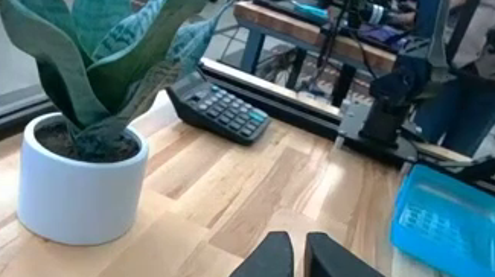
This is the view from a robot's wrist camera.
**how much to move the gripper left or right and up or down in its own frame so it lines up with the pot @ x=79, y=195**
14.8 centimetres to the left, 8.9 centimetres down

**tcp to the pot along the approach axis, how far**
24.8 centimetres

